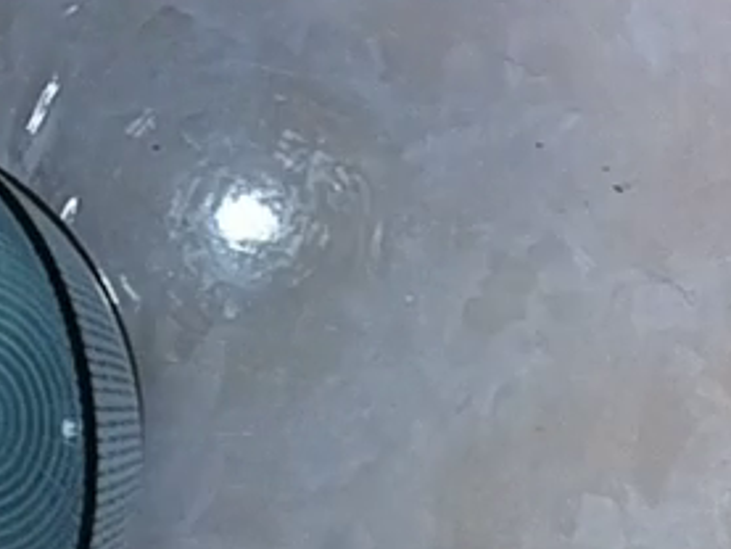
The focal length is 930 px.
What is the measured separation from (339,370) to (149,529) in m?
0.06

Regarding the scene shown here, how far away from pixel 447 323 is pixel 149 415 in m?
0.08

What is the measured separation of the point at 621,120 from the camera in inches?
10.13

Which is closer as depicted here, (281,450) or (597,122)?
(281,450)

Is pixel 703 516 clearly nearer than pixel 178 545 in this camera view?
No

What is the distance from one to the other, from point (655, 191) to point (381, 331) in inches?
3.52

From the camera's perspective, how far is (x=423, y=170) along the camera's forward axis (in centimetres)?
24.5

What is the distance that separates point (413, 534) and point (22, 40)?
16.5cm

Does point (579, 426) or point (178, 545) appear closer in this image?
point (178, 545)

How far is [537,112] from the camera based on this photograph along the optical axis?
0.25 metres

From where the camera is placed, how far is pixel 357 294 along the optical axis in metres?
0.24

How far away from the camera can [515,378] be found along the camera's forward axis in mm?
248

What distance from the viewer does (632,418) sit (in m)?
0.25

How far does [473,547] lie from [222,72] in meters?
0.14

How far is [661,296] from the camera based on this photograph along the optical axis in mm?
257

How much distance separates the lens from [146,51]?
0.761 feet

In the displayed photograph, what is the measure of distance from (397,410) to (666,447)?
0.08 metres

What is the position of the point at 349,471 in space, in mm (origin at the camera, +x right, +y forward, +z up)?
(-4, 238, -51)

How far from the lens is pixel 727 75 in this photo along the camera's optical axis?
0.27 m

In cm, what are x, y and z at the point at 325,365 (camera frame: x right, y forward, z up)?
(-1.0, 23.8, -2.3)

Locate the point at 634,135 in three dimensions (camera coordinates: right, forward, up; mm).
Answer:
(77, 258, 39)
